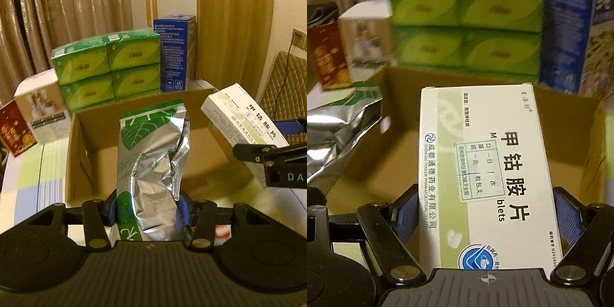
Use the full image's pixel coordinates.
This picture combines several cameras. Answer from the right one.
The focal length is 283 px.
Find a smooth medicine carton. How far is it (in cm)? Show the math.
Position in the image: (484, 164)
Edge pixels: (418, 182), (550, 180)
Apparent span = √((550 - 418)² + (182 - 180)²) = 132 px
Real span ≈ 6.4 cm
Distance from the camera = focal length · real span / apparent span = 283 · 6.4 / 132 = 13.7 cm
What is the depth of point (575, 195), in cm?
38.7
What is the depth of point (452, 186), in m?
0.131
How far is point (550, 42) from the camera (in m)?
0.466
